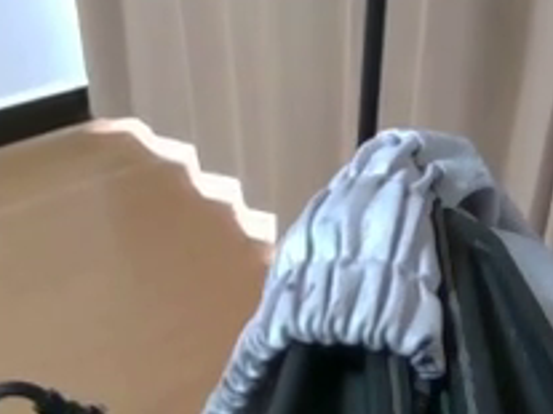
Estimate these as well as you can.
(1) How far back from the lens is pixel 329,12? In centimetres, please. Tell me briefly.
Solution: The z-distance from the camera to pixel 329,12 is 128.8 centimetres.
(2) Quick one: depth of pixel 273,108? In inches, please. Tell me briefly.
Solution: In this image, the depth of pixel 273,108 is roughly 60.1 inches.
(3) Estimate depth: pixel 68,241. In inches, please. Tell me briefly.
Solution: The z-distance from the camera to pixel 68,241 is 72.2 inches.
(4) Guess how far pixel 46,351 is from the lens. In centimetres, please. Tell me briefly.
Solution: From the lens, pixel 46,351 is about 154.1 centimetres away.
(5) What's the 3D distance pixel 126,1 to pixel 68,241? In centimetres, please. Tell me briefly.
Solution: The 3D distance between pixel 126,1 and pixel 68,241 comes to 56.5 centimetres.
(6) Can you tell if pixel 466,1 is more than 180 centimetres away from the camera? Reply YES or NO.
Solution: NO.
